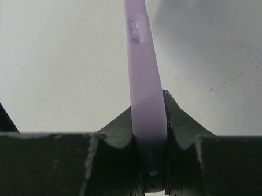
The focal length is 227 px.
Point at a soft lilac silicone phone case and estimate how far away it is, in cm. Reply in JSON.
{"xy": [141, 61], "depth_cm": 9.8}
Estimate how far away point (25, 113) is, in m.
0.375
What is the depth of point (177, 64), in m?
0.235
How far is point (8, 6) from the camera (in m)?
0.378
